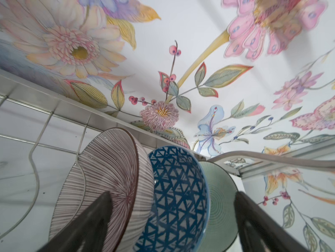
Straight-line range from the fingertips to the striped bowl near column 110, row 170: 4.0in.
